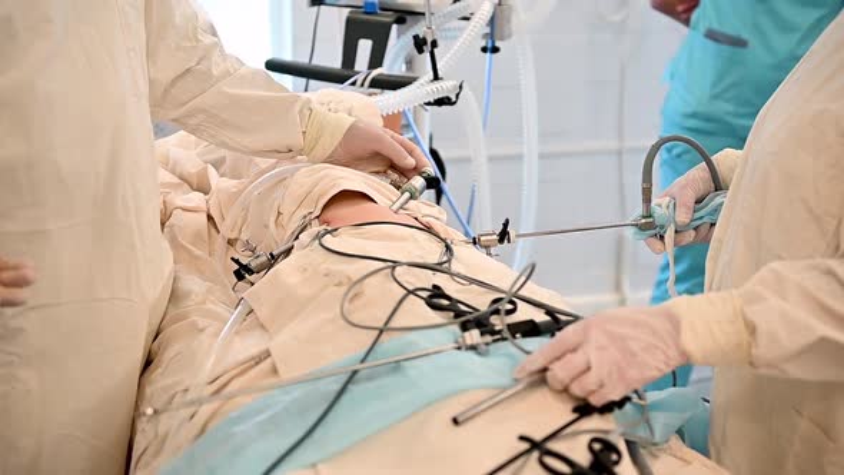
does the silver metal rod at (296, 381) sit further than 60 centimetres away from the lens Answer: yes
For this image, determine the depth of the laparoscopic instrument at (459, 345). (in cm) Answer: 130.8 centimetres
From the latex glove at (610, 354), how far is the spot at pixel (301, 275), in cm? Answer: 39.7 centimetres
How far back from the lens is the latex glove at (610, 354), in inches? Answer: 48.8 inches
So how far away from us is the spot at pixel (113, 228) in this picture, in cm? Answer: 143.6 centimetres
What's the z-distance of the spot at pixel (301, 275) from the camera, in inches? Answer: 58.3 inches
